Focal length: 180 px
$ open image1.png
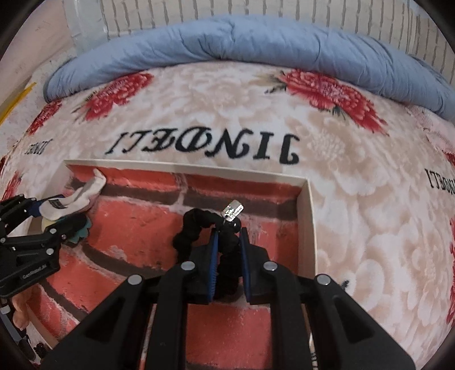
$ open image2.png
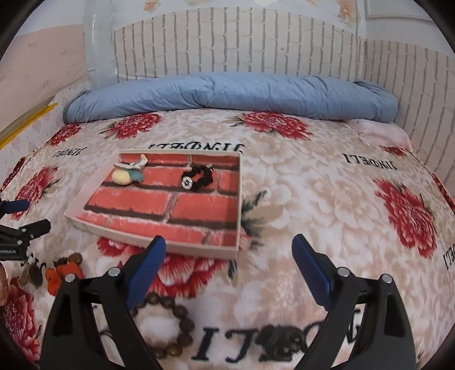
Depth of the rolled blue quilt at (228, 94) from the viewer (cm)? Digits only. 67.9
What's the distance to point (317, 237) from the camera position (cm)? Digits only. 25.0
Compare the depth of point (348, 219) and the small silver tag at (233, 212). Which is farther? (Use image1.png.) point (348, 219)
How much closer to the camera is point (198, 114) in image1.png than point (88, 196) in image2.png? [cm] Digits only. 4.5
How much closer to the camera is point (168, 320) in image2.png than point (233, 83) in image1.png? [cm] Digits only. 15.8
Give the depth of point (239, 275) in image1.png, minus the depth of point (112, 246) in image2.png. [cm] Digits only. -12.9
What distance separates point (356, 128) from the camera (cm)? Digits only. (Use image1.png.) 22.8
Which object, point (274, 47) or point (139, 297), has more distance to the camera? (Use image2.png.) point (274, 47)
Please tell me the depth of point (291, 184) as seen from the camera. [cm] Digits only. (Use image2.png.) 34.6
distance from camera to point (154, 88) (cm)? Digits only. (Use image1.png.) 33.8
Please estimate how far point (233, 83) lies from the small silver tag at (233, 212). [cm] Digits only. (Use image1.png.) 30.5
